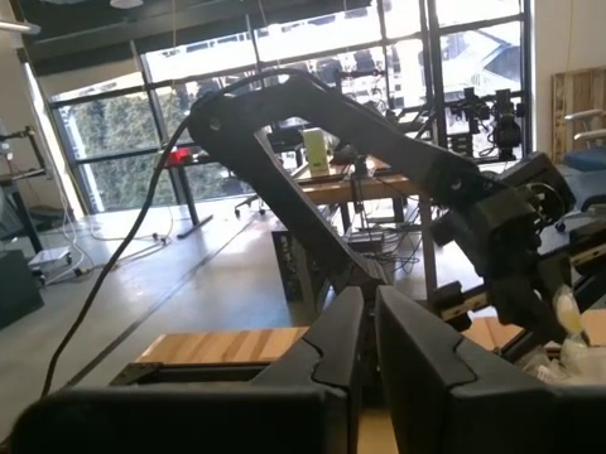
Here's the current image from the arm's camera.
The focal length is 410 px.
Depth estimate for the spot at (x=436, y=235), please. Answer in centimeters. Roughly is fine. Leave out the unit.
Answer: 47
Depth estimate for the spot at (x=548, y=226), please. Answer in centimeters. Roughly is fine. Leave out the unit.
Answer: 39
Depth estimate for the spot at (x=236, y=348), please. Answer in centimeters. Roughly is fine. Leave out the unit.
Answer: 68
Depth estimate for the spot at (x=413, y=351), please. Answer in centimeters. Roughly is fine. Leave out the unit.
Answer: 7
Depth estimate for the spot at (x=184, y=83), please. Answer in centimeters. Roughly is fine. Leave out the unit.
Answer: 457
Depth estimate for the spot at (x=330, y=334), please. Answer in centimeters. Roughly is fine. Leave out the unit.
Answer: 8
